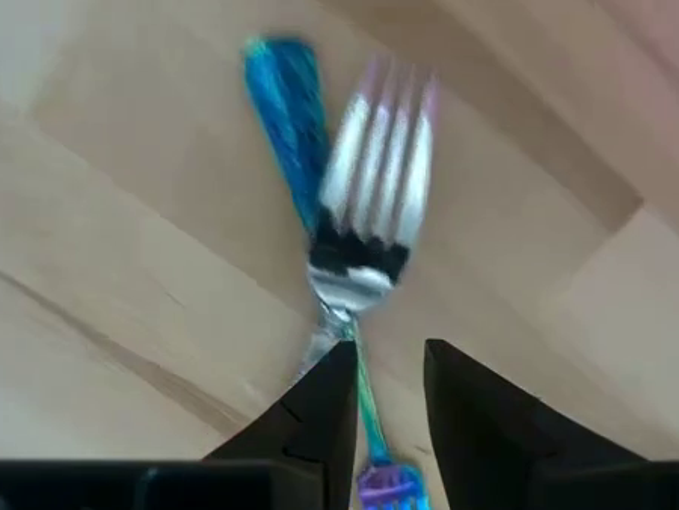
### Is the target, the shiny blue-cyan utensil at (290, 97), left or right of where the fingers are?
left

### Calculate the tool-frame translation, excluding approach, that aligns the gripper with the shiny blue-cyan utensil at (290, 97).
2.6 cm left / 5.5 cm up

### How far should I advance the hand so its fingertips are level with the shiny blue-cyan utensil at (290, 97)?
3.9 cm

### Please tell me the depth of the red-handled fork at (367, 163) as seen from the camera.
12.7 cm

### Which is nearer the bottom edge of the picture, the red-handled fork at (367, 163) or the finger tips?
the finger tips

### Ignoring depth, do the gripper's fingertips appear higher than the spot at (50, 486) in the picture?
yes

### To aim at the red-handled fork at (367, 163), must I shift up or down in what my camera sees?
up

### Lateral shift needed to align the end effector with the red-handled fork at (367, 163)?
0.6 cm left

